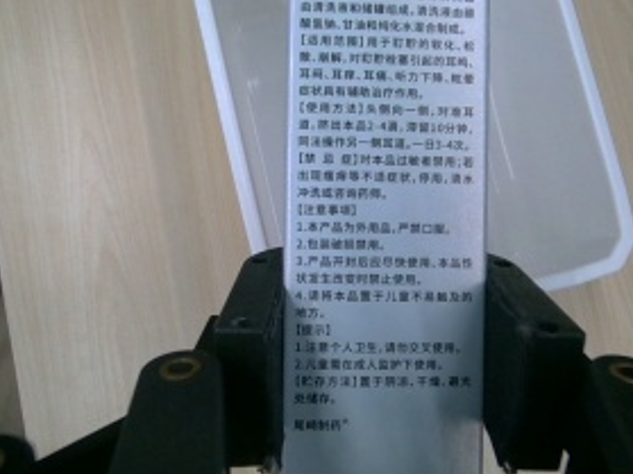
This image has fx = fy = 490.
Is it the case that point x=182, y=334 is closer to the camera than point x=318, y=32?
no
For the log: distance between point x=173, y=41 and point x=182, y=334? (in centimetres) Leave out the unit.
20.7
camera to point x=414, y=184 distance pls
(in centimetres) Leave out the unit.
8.7
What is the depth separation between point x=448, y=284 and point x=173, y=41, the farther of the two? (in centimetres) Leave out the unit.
27.1
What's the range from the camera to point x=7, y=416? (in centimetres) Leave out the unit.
39.2
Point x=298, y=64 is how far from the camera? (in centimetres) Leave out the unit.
8.7
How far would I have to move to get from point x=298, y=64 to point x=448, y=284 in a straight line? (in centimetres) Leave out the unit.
4.7
